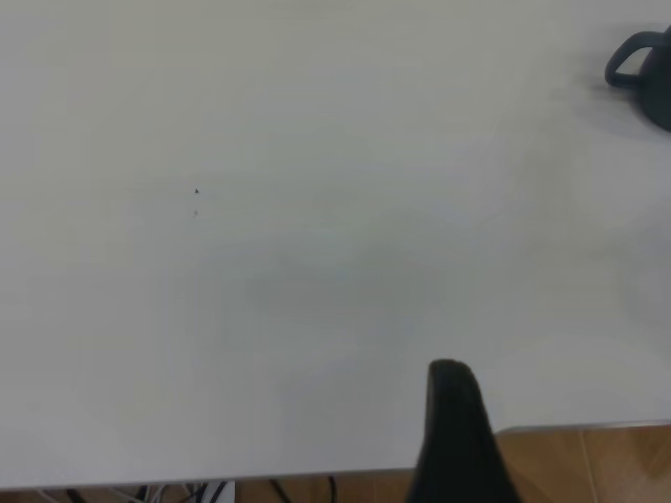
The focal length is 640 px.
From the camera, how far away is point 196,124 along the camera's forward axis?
577 millimetres

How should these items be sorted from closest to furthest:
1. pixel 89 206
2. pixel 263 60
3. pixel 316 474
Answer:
pixel 316 474, pixel 89 206, pixel 263 60

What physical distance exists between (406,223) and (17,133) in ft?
1.156

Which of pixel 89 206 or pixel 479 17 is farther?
pixel 479 17

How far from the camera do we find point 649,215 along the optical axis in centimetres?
53.8

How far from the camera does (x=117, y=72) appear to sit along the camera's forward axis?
602mm

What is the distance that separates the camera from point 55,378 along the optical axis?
18.99 inches

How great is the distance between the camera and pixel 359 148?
567 millimetres

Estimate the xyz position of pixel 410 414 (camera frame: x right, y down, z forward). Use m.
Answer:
(0.011, 0.025, 0.103)

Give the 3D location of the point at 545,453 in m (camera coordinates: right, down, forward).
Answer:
(0.380, 0.365, 1.213)

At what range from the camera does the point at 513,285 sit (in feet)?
1.679

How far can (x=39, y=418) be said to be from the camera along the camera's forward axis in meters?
0.471

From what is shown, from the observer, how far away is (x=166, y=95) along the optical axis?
0.590m

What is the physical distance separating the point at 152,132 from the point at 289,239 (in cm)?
16.4

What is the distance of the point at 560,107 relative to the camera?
0.584m

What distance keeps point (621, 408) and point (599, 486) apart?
0.845 m

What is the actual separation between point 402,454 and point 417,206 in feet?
1.506

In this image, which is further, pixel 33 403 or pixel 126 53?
pixel 126 53

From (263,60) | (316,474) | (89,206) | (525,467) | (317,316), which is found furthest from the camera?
(525,467)

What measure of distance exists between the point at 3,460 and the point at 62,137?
274 millimetres

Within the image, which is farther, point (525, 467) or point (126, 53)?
point (525, 467)

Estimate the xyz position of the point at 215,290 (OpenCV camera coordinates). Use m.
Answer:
(-0.101, 0.025, 0.510)

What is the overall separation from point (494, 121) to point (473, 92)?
0.116ft
